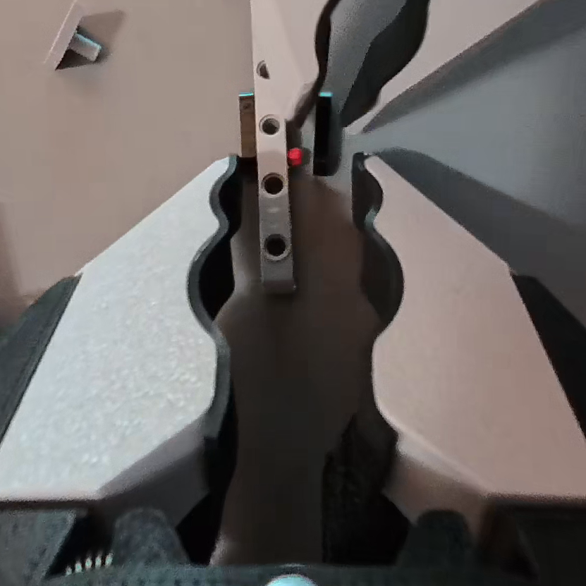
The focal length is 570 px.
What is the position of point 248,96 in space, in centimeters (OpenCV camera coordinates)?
(-1.2, -5.4, 14.9)

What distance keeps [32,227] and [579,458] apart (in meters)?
0.139

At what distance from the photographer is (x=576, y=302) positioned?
5.71 inches

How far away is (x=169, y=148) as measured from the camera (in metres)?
0.154

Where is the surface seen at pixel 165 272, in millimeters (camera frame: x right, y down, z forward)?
(-21, -4, 95)

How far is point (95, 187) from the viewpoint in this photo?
0.154 metres

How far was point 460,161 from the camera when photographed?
0.150m

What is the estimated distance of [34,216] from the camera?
0.505 ft

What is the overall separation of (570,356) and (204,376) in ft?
0.166

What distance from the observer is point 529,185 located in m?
0.148

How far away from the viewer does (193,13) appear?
157 millimetres

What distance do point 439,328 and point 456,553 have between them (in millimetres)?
32

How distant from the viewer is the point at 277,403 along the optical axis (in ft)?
0.482
